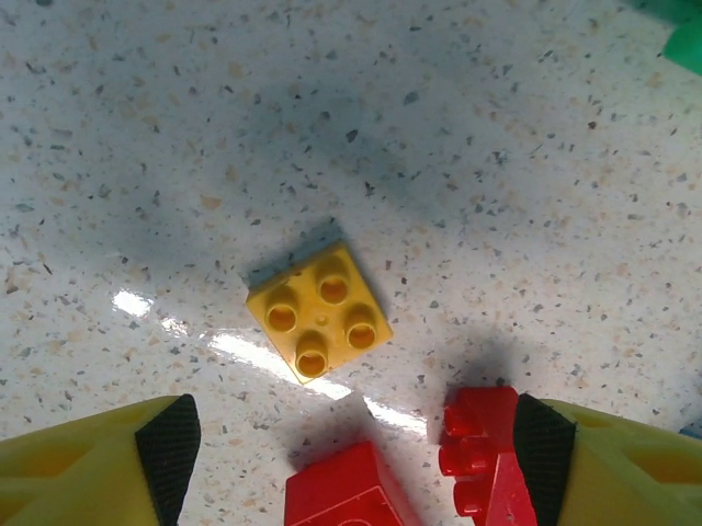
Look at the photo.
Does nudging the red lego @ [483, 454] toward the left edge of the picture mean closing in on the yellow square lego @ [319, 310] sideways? Yes
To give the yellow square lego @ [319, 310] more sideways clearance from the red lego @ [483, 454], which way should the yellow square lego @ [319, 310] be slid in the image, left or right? Left
